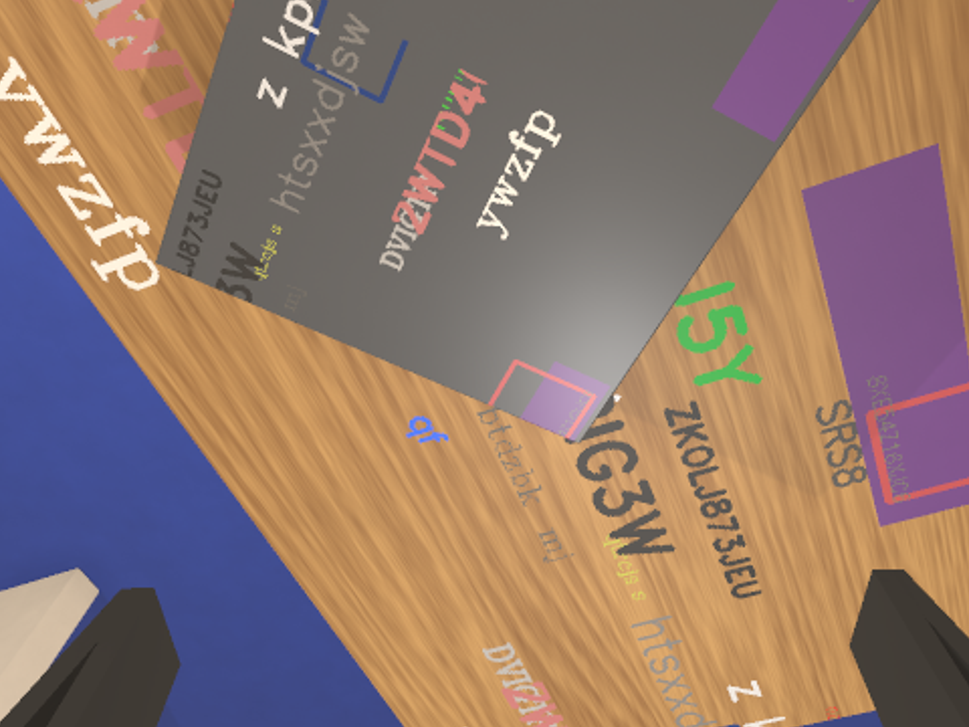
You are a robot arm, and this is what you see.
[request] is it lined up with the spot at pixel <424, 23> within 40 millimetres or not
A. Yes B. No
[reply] B.
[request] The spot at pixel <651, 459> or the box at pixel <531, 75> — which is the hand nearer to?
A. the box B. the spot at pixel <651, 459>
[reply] A.
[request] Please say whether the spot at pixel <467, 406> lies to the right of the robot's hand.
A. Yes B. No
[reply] B.
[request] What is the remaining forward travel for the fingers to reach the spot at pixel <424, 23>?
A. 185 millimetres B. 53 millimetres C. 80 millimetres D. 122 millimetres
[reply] D.
